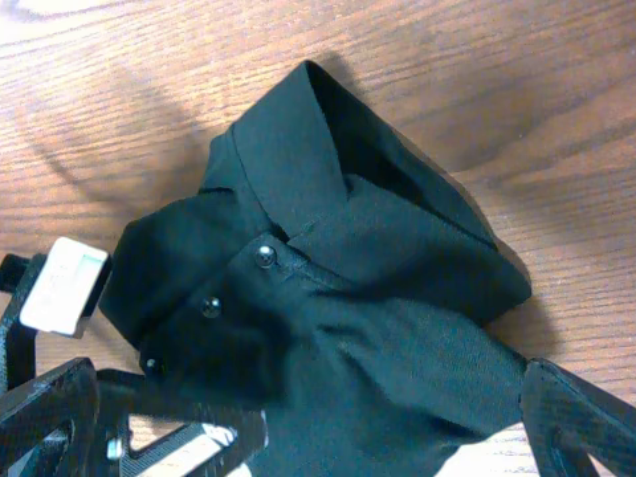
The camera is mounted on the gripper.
- How far would I have to move to get from point column 362, row 237 to the shirt seen at column 391, row 305 in a straight line?
- 40 mm
- What's the as-the-crow-flies distance from point column 265, row 326 to point column 357, row 29?
- 198 mm
- Give the range difference of point column 223, row 92 relative to point column 546, row 392.
- 222 mm
